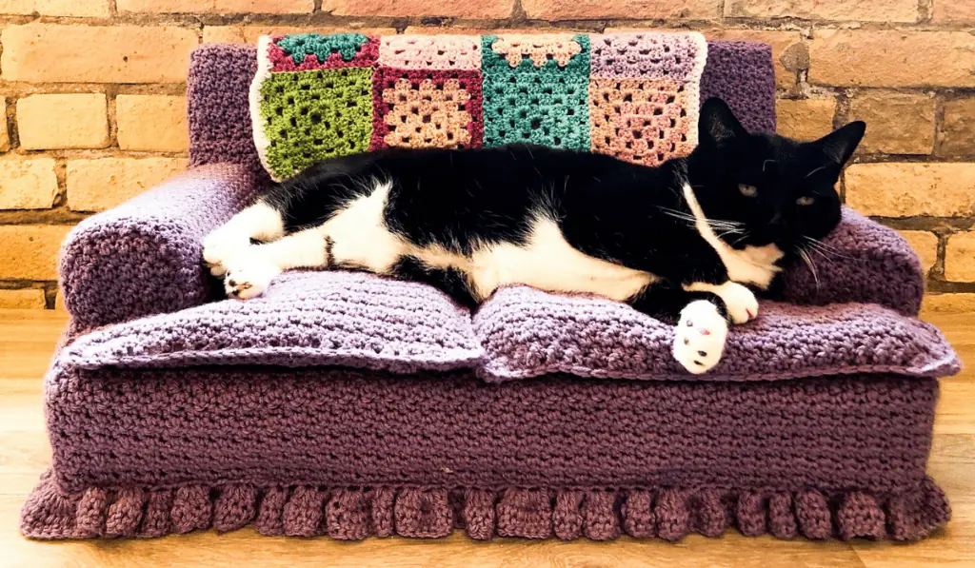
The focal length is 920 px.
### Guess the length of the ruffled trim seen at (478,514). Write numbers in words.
seventy-two centimetres

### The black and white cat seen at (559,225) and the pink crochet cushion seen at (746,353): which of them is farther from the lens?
the black and white cat

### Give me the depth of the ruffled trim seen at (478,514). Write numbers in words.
seventy-one centimetres

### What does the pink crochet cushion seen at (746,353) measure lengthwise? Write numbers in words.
thirty-seven centimetres

